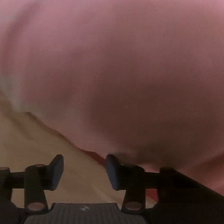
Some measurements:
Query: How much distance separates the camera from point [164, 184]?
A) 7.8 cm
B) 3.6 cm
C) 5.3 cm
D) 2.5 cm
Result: A
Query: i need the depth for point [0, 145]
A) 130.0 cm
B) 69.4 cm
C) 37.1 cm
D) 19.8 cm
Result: D
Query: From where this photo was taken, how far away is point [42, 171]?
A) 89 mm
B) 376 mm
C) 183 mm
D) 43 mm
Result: A
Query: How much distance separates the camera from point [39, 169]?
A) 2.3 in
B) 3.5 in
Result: B
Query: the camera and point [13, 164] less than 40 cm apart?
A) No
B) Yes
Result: B
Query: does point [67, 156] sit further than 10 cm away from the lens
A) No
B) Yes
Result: B
